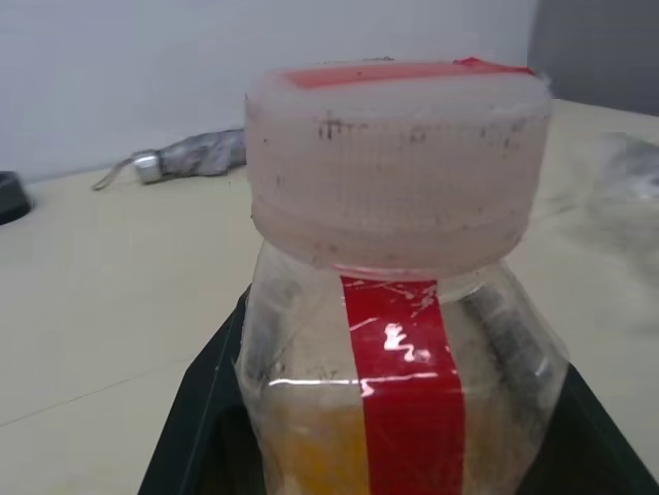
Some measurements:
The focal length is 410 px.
The distance between the camera and pixel (24, 417) comes out to twenty centimetres.
From the lens, pixel (587, 197) is about thirty-four centimetres away.
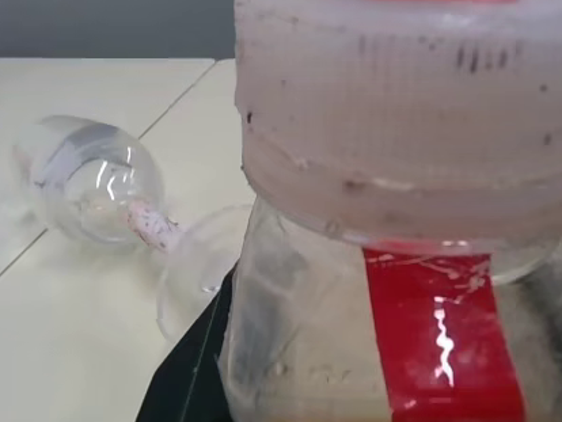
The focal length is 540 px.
The distance between the camera and pixel (113, 183) comes out to twenty-eight centimetres.
From the lens, pixel (68, 145) is about twenty-eight centimetres away.
